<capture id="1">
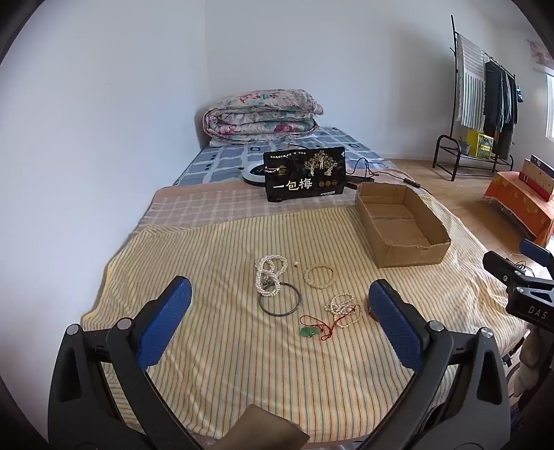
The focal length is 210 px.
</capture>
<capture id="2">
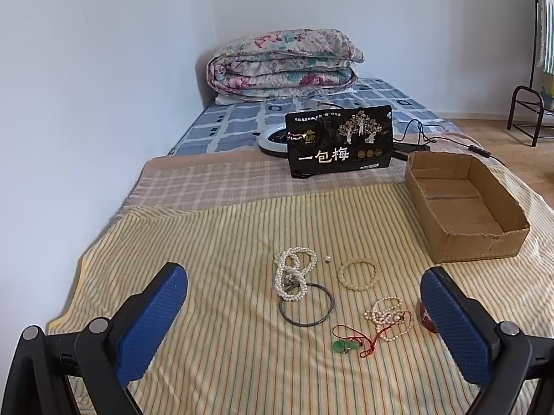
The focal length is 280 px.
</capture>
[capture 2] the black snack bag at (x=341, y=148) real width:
5.4 inches
